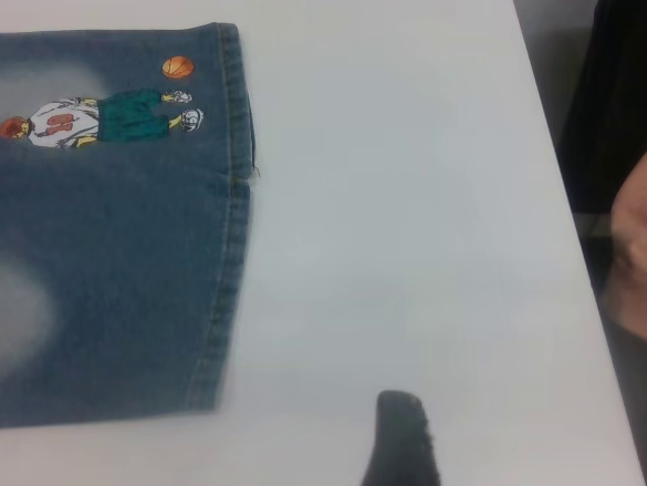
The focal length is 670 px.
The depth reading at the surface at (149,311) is 461 millimetres.
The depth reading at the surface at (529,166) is 547 millimetres.
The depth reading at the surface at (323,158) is 549 millimetres.
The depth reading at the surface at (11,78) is 601 millimetres.
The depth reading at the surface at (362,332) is 457 millimetres.
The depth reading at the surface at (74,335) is 452 millimetres.
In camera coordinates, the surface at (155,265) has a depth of 480 millimetres.
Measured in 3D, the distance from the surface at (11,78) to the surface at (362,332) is 395 millimetres.
